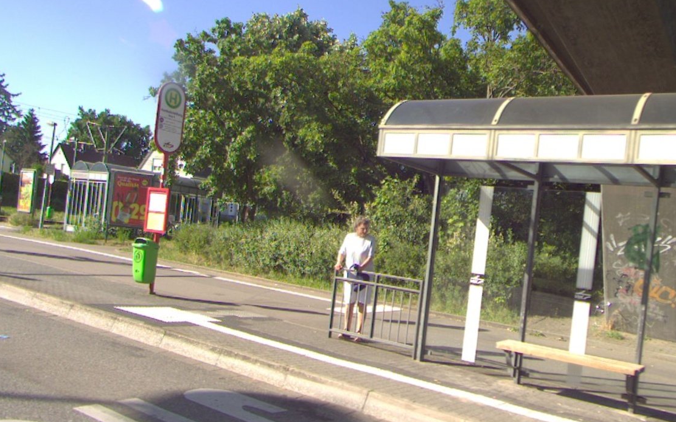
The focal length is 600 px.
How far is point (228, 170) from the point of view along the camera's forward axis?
1852 cm

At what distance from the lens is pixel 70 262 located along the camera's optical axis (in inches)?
601

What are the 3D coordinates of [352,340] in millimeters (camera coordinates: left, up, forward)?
(-209, -1719, 8230)

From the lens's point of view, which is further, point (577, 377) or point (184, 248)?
point (184, 248)

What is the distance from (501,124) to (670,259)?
21.2 ft

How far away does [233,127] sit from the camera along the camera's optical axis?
675 inches

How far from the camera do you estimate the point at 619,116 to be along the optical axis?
493 cm

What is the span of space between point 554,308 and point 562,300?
64 cm

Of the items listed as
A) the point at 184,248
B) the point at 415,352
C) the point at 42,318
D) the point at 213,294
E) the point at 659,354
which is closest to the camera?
the point at 415,352

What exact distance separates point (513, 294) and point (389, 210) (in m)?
3.73

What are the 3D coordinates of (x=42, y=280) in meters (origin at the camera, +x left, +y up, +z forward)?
(5.10, -1.19, 11.36)

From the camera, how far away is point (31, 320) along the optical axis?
8.13 metres

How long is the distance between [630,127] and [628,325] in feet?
24.8

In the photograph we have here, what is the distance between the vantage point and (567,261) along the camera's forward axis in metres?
13.6

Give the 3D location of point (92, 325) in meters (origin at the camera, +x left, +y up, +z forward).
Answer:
(3.09, -1.42, 8.17)

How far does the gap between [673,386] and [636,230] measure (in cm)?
353

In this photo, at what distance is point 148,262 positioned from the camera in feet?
34.9

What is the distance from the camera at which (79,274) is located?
12.8 m

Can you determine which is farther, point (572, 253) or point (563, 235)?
point (563, 235)

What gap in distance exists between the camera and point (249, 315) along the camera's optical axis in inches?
382

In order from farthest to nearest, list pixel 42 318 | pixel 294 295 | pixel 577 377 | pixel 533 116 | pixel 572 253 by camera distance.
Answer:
pixel 572 253
pixel 294 295
pixel 42 318
pixel 577 377
pixel 533 116

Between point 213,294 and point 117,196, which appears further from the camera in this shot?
point 117,196

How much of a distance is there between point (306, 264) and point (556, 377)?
9.39m
